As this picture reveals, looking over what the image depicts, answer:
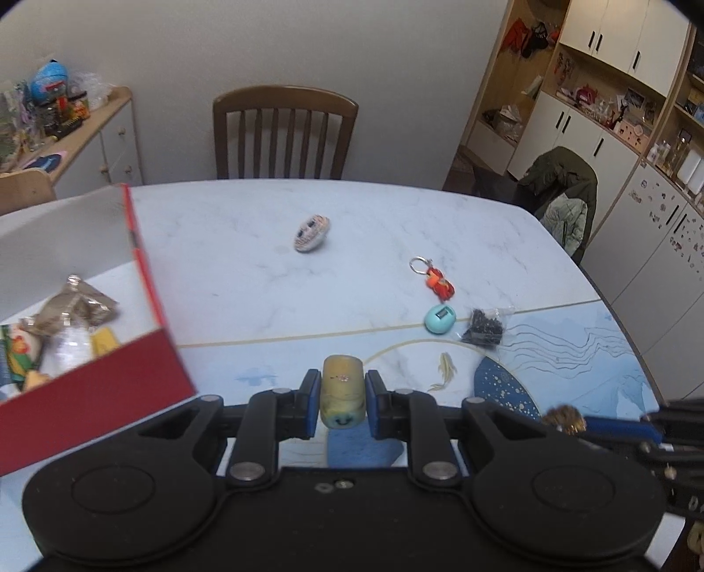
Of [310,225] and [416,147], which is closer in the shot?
[310,225]

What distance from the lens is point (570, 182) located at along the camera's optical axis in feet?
3.95

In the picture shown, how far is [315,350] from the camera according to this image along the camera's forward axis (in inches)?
12.91

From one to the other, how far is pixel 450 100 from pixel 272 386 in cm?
129.7

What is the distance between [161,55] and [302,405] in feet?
3.79

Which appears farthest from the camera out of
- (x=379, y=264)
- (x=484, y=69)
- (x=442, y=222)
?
(x=484, y=69)

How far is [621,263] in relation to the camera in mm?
1517

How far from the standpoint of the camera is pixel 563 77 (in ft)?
5.64

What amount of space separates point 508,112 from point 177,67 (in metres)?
2.68

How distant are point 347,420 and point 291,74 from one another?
1129 millimetres

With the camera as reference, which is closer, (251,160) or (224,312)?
(224,312)

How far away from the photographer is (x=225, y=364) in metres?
0.30

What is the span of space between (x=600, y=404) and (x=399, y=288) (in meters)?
0.34

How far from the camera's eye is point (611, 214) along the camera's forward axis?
1.53m

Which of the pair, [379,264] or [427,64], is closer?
[379,264]

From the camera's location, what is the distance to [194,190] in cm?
46.6

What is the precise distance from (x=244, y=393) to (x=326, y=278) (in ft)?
0.57

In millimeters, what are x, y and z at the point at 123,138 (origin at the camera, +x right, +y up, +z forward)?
(-691, 505, 757)

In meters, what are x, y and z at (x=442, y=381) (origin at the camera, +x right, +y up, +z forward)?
(0.103, -0.085, 0.330)

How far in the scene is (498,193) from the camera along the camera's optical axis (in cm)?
144.2

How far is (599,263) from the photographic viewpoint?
1.70 m

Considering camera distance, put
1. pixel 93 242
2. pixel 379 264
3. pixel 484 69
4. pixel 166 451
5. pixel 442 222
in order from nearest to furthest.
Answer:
pixel 166 451
pixel 93 242
pixel 379 264
pixel 442 222
pixel 484 69

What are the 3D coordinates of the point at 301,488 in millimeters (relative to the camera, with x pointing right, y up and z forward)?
(-8, -36, 55)
